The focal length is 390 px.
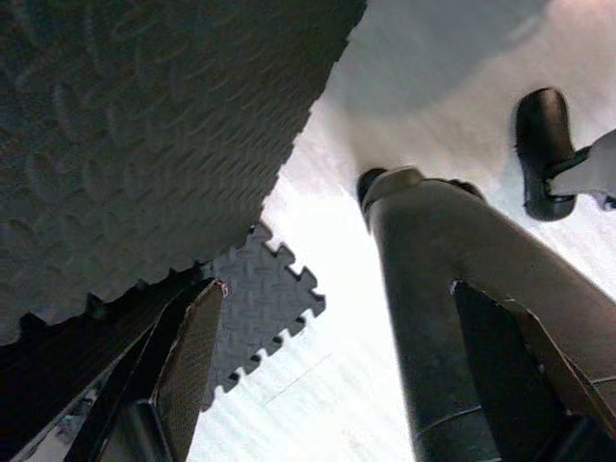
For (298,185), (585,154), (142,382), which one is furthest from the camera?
(298,185)

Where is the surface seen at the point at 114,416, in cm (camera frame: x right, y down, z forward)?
(-3.3, 3.1, 6.5)

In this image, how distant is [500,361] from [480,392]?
14 millimetres

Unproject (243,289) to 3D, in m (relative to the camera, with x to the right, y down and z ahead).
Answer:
(-0.114, 0.098, 0.652)

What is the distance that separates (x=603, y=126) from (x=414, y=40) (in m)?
0.30

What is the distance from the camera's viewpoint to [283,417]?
74.3cm

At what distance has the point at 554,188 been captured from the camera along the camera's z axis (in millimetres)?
537

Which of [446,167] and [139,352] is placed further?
[446,167]

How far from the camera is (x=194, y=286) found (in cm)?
9.8

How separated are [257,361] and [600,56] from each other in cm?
71.3

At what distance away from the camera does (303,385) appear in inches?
28.42

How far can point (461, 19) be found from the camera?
55.2cm

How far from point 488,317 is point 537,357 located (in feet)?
0.06

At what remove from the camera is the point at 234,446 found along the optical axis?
766mm

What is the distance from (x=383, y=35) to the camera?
0.57m

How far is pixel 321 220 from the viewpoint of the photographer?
2.093ft

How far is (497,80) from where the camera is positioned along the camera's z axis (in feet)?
1.84

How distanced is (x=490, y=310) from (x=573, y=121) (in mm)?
601

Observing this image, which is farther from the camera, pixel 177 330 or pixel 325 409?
pixel 325 409

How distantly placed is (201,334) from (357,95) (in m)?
0.54

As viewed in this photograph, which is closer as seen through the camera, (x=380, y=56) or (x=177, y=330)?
(x=177, y=330)

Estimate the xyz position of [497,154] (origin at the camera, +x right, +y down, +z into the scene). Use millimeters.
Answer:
(277, -113, 584)

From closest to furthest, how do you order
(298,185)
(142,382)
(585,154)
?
(142,382)
(585,154)
(298,185)
